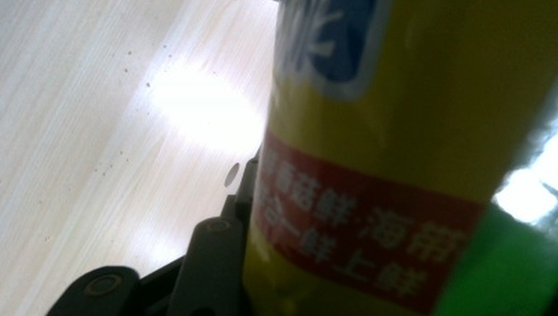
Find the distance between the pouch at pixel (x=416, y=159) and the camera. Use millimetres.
45 millimetres.
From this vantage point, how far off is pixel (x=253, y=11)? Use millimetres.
339 millimetres.
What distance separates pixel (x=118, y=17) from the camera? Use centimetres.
18.7 centimetres.
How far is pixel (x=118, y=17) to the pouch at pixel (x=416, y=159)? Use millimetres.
207 millimetres.
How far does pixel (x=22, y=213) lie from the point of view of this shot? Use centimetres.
19.3 centimetres.
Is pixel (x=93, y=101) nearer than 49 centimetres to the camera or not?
Yes.
